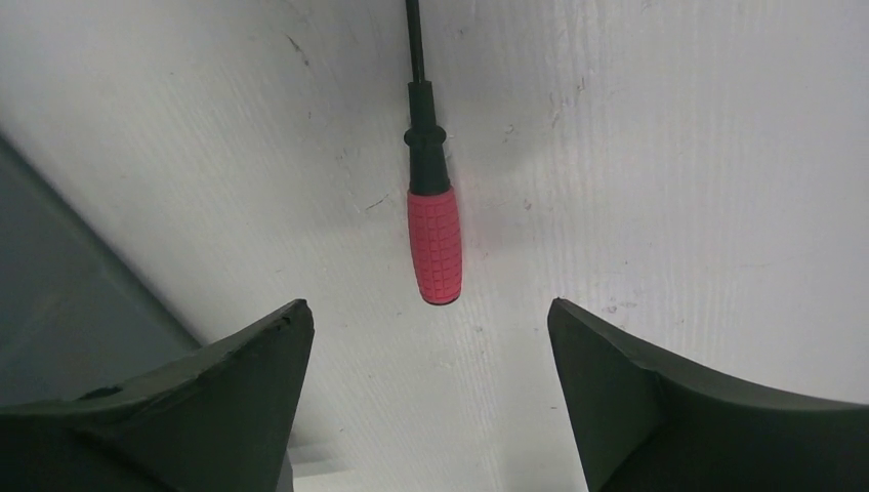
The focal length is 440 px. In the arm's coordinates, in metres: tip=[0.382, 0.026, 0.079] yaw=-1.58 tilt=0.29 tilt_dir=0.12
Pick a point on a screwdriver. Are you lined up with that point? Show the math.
Screwdriver: pixel (432, 207)
Going straight down, the gripper lands at: (436, 238)
Offset right in the picture ≈ -0.001 m
Offset up in the picture ≈ 0.013 m
Picture right, in the arm's axes = (cos(yaw), sin(yaw)) = (cos(-1.58), sin(-1.58)) = (-0.009, -1.000)
Picture up, in the arm's axes = (-sin(yaw), cos(yaw)) = (1.000, -0.009)
Move = offset right × picture right + offset up × picture up = -0.001 × (-0.009, -1.000) + 0.013 × (1.000, -0.009) = (0.013, 0.001) m
Target = tip + move = (0.382, 0.026) + (0.013, 0.001) = (0.395, 0.027) m
Length of the move = √(0.013² + 0.001²) = 0.013 m
Lined up (within 0.02 m)? 0.013 < 0.02, so yes
